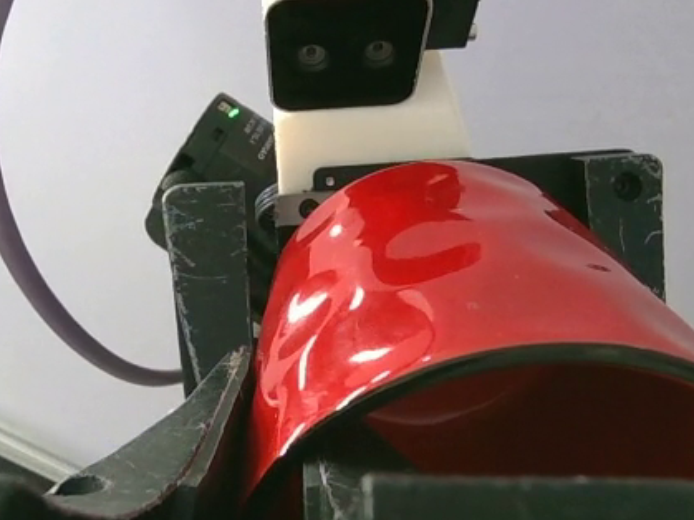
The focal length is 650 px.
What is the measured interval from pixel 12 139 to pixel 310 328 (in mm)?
708

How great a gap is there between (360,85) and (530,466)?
0.366 feet

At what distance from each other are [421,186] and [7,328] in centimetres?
79.8

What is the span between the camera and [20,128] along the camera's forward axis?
0.69 metres

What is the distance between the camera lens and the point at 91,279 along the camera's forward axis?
0.76 meters

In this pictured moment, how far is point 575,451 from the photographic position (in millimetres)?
149

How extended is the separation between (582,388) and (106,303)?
715 mm

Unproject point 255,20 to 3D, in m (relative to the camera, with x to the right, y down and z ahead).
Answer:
(-0.089, -0.231, 0.630)

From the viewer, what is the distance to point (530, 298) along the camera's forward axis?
0.10m

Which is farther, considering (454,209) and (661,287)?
(661,287)

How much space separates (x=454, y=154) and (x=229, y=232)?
0.244 feet

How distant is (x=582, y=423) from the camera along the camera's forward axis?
0.15m

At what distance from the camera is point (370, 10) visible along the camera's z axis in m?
0.17

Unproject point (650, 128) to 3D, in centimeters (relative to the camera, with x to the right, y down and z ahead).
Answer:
(28.5, -12.4, 63.8)

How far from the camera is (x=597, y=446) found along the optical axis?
146 mm

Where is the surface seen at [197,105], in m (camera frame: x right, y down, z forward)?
(-0.155, -0.160, 0.668)

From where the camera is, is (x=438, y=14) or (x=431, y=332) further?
(x=438, y=14)

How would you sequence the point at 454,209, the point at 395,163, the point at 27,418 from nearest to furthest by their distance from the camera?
1. the point at 454,209
2. the point at 395,163
3. the point at 27,418

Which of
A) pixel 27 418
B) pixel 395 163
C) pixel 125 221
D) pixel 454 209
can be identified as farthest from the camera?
pixel 27 418

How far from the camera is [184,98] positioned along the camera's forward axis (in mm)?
666

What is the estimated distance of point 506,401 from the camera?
6.44 inches

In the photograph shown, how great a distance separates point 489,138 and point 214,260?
0.53 metres

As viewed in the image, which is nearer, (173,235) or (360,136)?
(173,235)
